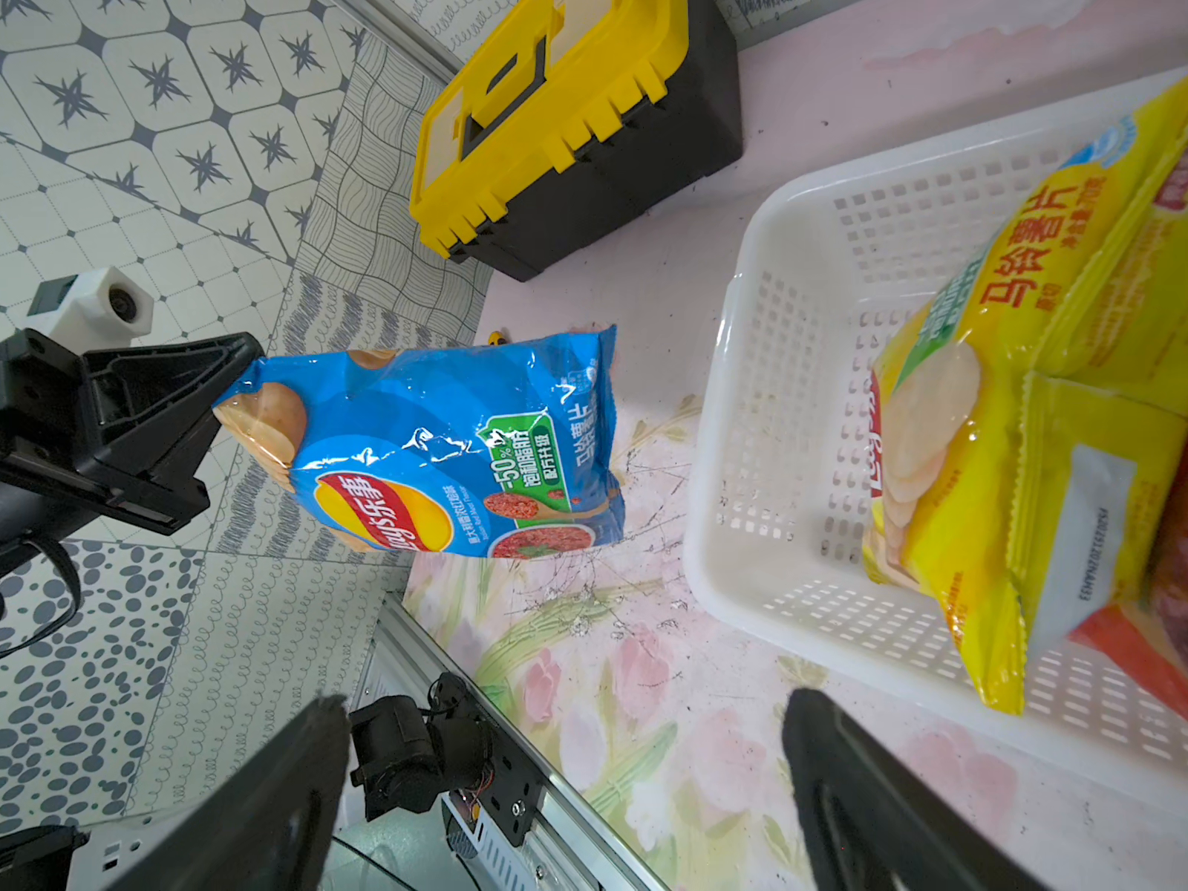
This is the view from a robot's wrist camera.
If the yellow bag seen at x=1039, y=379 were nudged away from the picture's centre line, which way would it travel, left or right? right
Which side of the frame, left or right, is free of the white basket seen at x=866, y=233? left
